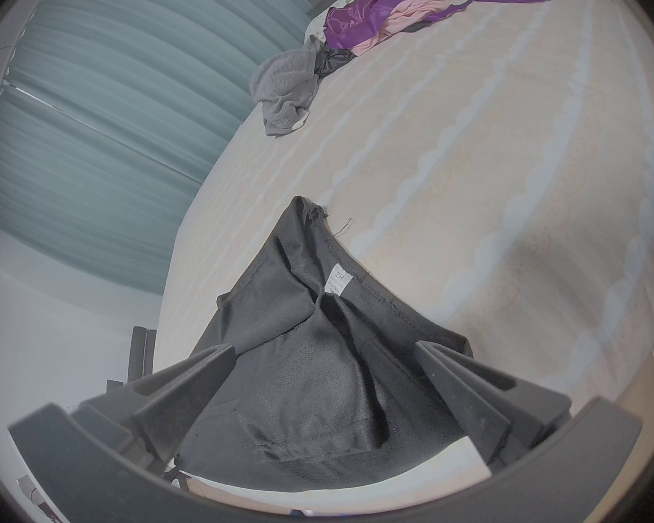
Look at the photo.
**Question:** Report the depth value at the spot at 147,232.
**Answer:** That's 56.6 inches.

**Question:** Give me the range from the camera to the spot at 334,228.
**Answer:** Approximately 7.0 inches.

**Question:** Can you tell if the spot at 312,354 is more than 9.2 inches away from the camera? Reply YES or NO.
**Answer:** NO

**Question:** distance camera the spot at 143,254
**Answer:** Looks like 61.8 inches.

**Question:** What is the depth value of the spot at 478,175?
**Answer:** Approximately 4.1 inches.

